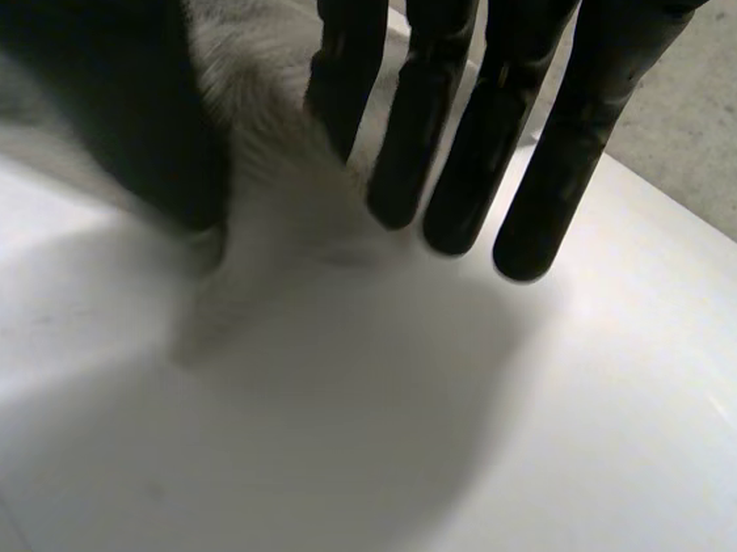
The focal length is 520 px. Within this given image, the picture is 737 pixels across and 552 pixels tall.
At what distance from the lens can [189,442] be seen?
18.3 centimetres

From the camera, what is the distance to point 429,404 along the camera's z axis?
22.9 cm

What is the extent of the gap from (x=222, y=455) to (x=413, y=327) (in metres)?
0.110

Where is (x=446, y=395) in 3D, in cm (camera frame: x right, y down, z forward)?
(3.5, 5.4, 23.5)

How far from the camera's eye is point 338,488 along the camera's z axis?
0.191m

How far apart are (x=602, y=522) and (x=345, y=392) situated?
0.123 metres

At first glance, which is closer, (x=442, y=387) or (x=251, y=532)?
(x=251, y=532)

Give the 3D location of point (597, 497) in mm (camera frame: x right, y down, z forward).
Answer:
(100, 97, 227)

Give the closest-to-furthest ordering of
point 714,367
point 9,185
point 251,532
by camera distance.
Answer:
point 251,532
point 9,185
point 714,367

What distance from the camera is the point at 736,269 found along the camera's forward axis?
421 millimetres

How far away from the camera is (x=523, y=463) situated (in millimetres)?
226

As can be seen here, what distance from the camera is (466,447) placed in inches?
8.68

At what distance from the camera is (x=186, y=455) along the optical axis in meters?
0.179

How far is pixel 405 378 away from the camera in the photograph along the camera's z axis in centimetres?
23.3

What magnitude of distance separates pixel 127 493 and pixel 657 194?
1.594 feet

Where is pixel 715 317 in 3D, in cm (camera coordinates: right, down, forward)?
(24.0, 2.9, 35.7)

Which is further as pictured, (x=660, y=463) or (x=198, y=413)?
(x=660, y=463)

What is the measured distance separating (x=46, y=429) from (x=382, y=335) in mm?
138

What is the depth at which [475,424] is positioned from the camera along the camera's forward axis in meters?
0.230

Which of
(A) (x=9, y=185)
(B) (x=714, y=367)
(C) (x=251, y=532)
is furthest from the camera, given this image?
(B) (x=714, y=367)

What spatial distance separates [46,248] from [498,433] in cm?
21.0

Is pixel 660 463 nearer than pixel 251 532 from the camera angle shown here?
No
